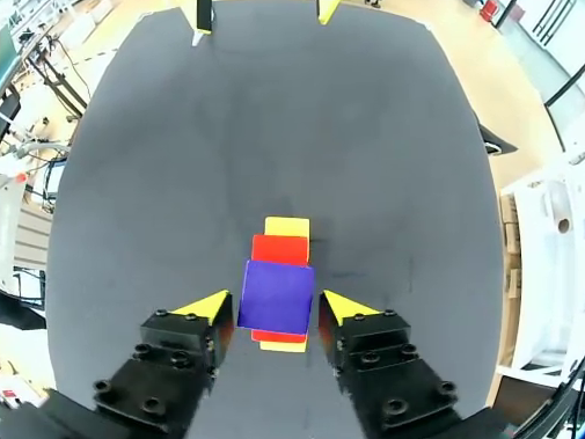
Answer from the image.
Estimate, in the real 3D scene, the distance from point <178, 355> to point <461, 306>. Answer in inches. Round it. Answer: approx. 13in
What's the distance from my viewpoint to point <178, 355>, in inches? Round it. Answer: approx. 3in
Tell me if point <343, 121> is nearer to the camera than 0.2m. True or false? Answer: false
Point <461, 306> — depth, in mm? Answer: approx. 246mm
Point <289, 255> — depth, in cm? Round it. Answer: approx. 14cm
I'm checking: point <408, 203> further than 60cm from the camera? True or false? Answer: false
